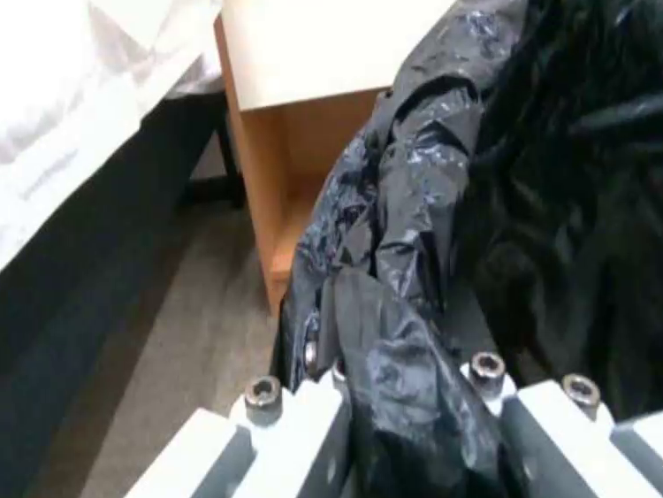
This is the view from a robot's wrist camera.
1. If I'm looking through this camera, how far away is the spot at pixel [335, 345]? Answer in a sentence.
It's about 104 millimeters away.
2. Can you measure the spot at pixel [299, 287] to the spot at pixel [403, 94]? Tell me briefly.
Just about 56 millimeters.
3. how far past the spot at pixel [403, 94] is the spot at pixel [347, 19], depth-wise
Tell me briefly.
422 millimeters.
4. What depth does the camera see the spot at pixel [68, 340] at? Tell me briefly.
Somewhere near 394 millimeters.
